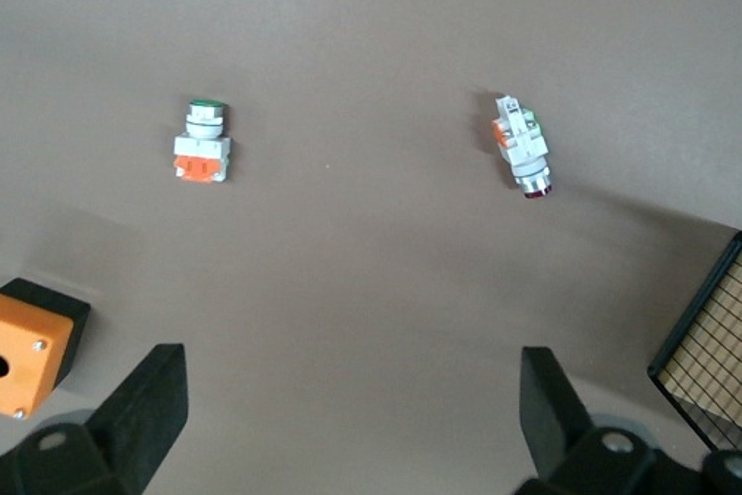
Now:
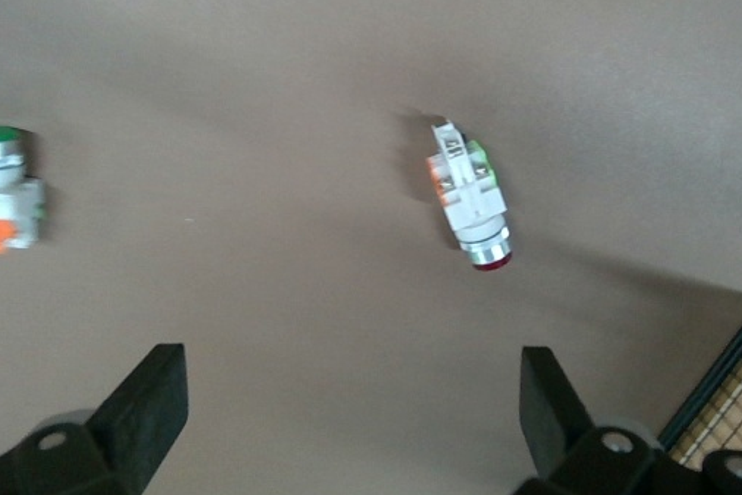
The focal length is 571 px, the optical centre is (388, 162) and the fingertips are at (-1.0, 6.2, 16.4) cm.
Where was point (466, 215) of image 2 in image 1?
[521, 154]
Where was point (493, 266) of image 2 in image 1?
[538, 194]
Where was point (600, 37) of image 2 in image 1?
[609, 38]
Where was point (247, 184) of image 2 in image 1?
[367, 140]
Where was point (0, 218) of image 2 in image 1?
[213, 157]
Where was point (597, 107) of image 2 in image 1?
[609, 87]
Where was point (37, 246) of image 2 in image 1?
[225, 182]
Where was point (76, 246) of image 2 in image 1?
[250, 183]
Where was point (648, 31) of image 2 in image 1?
[643, 34]
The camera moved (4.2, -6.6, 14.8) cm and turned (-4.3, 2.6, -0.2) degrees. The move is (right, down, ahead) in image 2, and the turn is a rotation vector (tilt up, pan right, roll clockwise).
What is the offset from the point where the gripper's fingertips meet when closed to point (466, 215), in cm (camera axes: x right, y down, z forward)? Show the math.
Same point in image 1: (521, 154)
Lens distortion: small
Corrected for the turn = (521, 154) rotated by (4.3, -2.6, 0.2) degrees = (494, 112)
Shift in y = 112 - 215 = -103 px
Pixels from centre = 112 - 162 = -50 px
Depth = (focal length · move down - pixels from centre · move ahead) / shift = (571 · (-6.6) - (-50) · 14.8) / (-103) = (-3768.6 - (-740)) / (-103) = -3028.6 / (-103) = 29.4 cm
Right of the camera = (x - centre x) · depth / focal length = (466 - 388) · 29.4 / 571 = 4.0 cm
Down from the camera = (y - centre y) · depth / focal length = (215 - 162) · 29.4 / 571 = 2.7 cm
Offset = (right, down, depth) - fingertips = (4.0, 2.7, 29.4) - (-1.0, 6.2, 16.4) = (5.0, -3.5, 13.0) cm
Between the fingers? no
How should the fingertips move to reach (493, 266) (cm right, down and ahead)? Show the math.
Same point in image 1: (538, 194)
Lens distortion: small
Corrected for the turn = (538, 194) rotated by (4.3, -2.6, 0.2) degrees = (510, 151)
Shift in y = 151 - 266 = -115 px
Pixels from centre = 151 - 162 = -11 px
Depth = (focal length · move down - pixels from centre · move ahead) / shift = (571 · (-6.6) - (-11) · 14.8) / (-115) = (-3768.6 - (-162.8)) / (-115) = -3605.8 / (-115) = 31.4 cm
Right of the camera = (x - centre x) · depth / focal length = (493 - 388) · 31.4 / 571 = 5.8 cm
Down from the camera = (y - centre y) · depth / focal length = (266 - 162) · 31.4 / 571 = 5.7 cm
Offset = (right, down, depth) - fingertips = (5.8, 5.7, 31.4) - (-1.0, 6.2, 16.4) = (6.8, -0.5, 15.0) cm
Between the fingers? no
